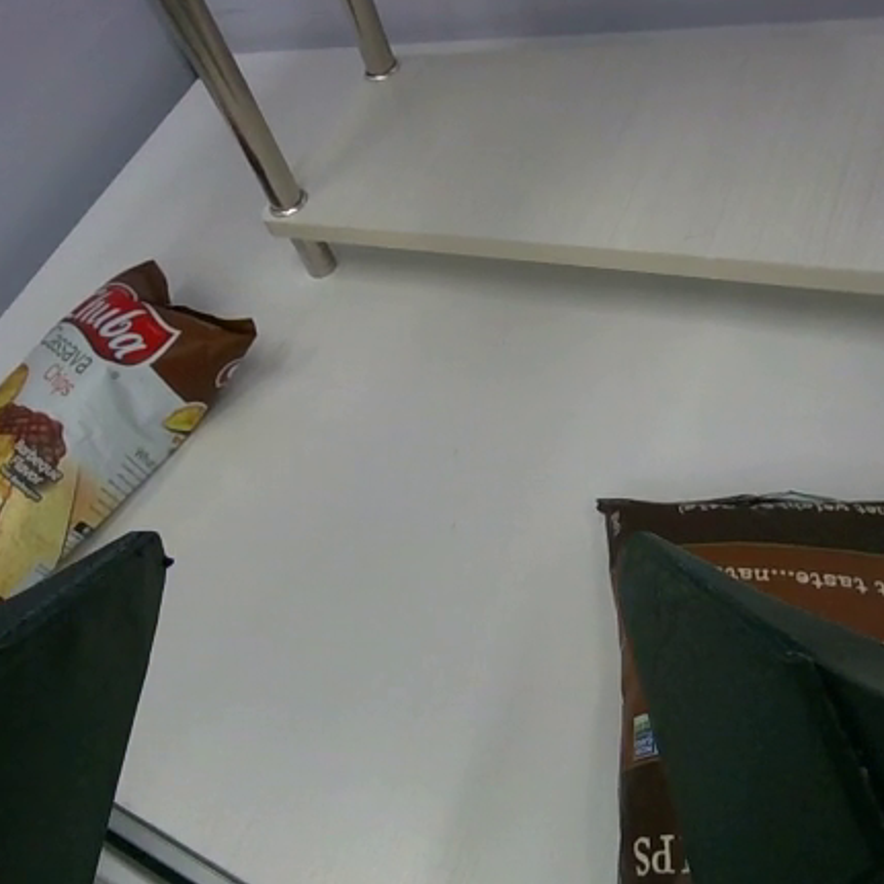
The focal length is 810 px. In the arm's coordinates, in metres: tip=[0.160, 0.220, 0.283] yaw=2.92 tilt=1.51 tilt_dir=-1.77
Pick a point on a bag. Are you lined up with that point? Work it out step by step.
Bag: at (882, 569)
Spot straight below the gripper: (609, 834)
Error right in the picture ≈ 0.135 m
Error up in the picture ≈ 0.088 m
Picture right, in the arm's axes = (cos(yaw), sin(yaw)) = (cos(2.92), sin(2.92)) = (-0.976, 0.220)
Picture up, in the arm's axes = (-sin(yaw), cos(yaw)) = (-0.220, -0.976)
Move = error right × picture right + error up × picture up = 0.135 × (-0.976, 0.220) + 0.088 × (-0.220, -0.976) = (-0.151, -0.056) m
Goal = tip + move = (0.160, 0.220) + (-0.151, -0.056) = (0.009, 0.164) m
Distance to move = √((-0.151)² + (-0.056)²) = 0.161 m
Lined up (within 0.02 m)? 0.161 ≥ 0.02, so no
